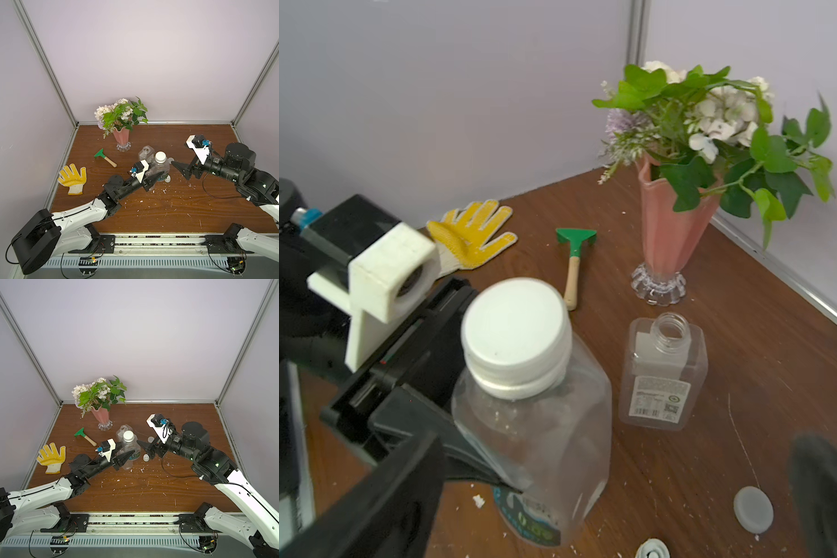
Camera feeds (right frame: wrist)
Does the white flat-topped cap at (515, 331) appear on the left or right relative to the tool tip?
left
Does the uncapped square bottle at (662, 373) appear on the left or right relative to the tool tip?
right
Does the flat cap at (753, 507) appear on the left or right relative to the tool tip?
right
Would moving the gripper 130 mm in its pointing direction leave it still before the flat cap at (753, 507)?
Yes.
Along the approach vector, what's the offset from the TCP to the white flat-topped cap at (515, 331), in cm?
5
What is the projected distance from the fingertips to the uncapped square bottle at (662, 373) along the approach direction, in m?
0.24
